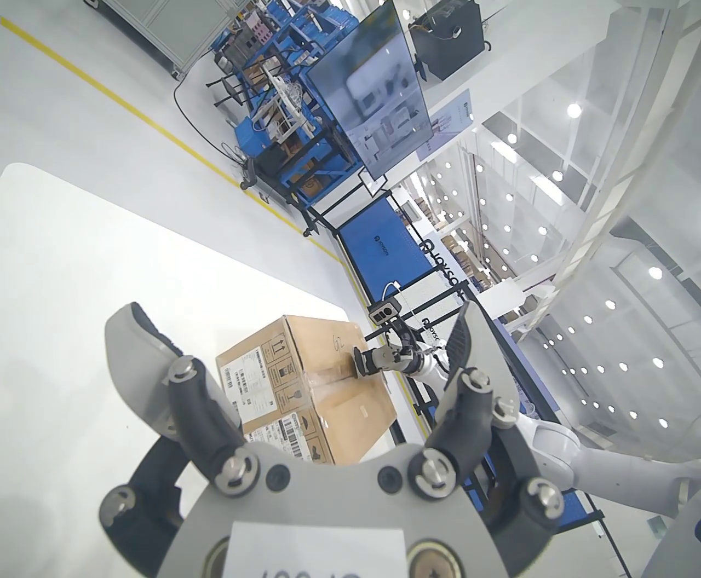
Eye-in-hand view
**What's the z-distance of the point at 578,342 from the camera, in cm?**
Roughly 501.5 cm

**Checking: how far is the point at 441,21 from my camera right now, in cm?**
Roughly 270.4 cm

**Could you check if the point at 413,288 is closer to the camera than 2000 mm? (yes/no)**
No

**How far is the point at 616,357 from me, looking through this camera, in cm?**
Roughly 421.7 cm

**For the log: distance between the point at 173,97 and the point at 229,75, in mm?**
Roughly 1712 mm

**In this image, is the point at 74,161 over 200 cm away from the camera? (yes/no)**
No

